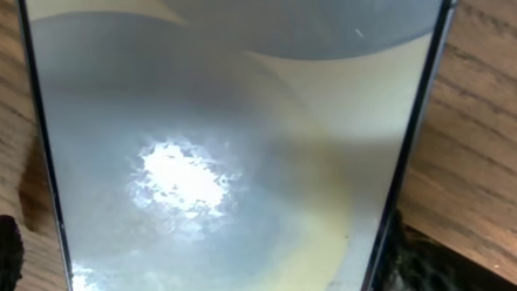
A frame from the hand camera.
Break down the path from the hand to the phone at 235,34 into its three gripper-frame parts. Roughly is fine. 1 centimeter right / 5 centimeters up / 0 centimeters back
